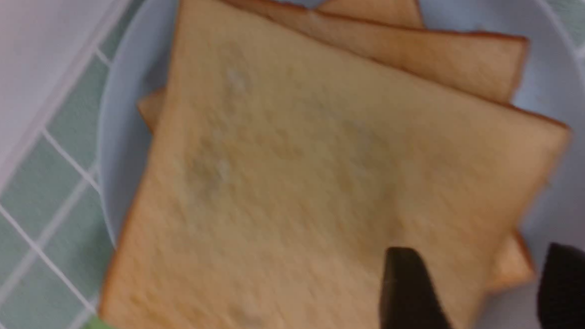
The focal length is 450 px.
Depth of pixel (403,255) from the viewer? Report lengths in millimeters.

107 millimeters

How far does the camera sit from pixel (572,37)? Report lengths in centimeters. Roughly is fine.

16 centimeters

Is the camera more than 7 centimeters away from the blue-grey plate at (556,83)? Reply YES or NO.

YES

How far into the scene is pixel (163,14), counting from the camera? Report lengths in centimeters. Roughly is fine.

20 centimeters

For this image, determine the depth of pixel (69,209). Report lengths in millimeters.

240 millimeters

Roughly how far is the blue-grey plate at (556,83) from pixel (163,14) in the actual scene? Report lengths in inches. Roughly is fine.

6 inches

